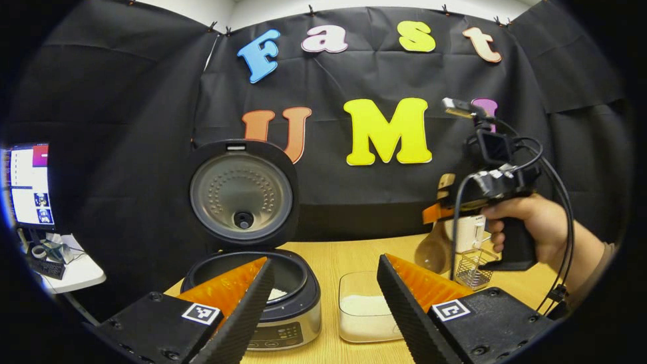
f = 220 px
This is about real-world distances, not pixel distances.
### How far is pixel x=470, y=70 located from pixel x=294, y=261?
42.1 inches

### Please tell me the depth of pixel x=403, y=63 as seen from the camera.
29.1 inches

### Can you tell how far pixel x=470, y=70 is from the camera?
25.8 inches

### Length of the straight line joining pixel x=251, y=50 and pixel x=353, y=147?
33.2 inches

